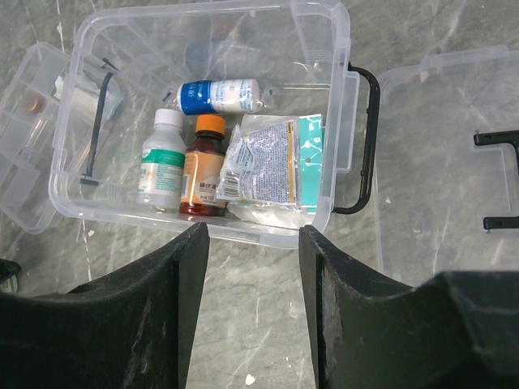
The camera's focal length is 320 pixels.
Operator: Keeping the orange cap @ (213, 123) where it is, which way must the black handle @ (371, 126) be moved to reach it, right or left?
Options: left | right
Robot: left
Operator: left or right: which way does the black handle go to reach the white bottle @ (165, 147)?
Options: left | right
Robot: left
Operator: To get to the brown bottle @ (204, 154), must the black handle move right or left in the picture?
Options: right | left
Robot: left
Operator: Quick one: the white bottle @ (165, 147) narrower than 2cm?
Options: Yes | No
Robot: No
